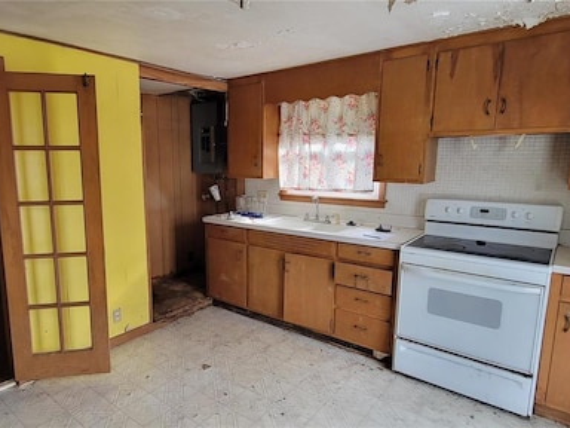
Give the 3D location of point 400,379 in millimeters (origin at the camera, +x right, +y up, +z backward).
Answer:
(707, -1061, -2654)

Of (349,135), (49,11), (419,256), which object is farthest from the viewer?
(349,135)

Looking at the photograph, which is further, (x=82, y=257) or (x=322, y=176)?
(x=322, y=176)

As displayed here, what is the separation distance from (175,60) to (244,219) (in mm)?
1471

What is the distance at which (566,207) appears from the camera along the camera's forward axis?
106 inches

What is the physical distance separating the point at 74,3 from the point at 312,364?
2.57m

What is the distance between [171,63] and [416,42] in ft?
5.55

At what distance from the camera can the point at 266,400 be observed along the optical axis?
230 cm

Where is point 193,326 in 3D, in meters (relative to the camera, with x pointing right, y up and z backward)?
(-0.79, -0.95, -3.19)

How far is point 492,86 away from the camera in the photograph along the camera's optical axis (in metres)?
2.54

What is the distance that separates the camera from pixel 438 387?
260 centimetres

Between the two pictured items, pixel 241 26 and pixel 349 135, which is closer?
pixel 241 26

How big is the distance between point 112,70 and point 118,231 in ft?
3.84

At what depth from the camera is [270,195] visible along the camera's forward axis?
3.82 meters

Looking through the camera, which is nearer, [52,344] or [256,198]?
[52,344]

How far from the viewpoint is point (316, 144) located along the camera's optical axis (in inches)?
135

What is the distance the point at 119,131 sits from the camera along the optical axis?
266 centimetres

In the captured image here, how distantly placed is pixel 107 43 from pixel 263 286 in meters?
2.19

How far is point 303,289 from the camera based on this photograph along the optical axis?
10.2 ft

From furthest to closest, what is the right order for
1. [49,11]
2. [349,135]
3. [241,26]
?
[349,135] → [241,26] → [49,11]

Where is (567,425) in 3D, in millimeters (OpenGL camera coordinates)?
(1464, -1126, -2372)

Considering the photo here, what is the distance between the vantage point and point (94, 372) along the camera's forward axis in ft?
7.82

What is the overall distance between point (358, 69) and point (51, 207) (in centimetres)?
232
